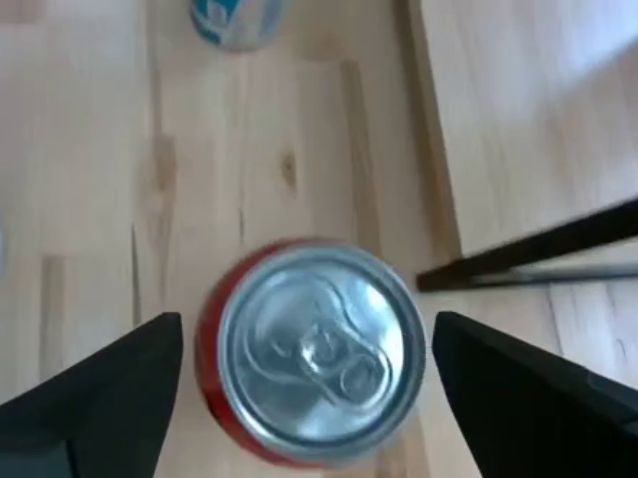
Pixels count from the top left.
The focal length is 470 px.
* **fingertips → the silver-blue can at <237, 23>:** 193 mm
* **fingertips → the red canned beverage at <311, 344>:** 9 mm
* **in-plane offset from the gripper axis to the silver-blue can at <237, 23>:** left: 30 mm, up: 83 mm
